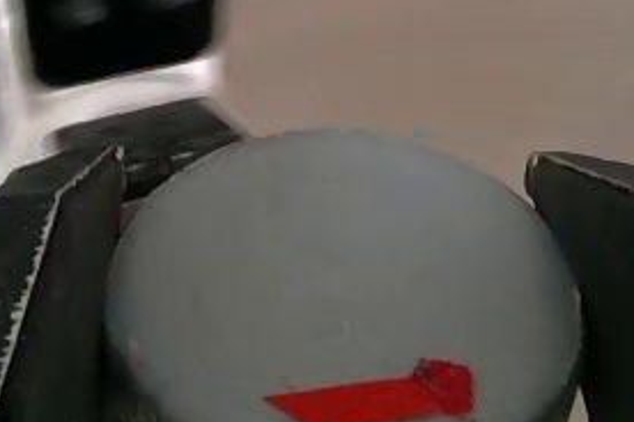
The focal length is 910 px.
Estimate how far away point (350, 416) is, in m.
0.075
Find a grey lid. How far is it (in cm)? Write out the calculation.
Location: (341, 297)
Endpoints: (109, 334), (577, 334)
Size in the image = 577 - 109 = 468 px
Physical size: about 4.2 cm
Distance from the camera = focal length * physical size / size in the image = 910 * 4.2 / 468 = 8.2 cm
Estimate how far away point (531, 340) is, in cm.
8.1
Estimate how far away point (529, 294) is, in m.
0.085
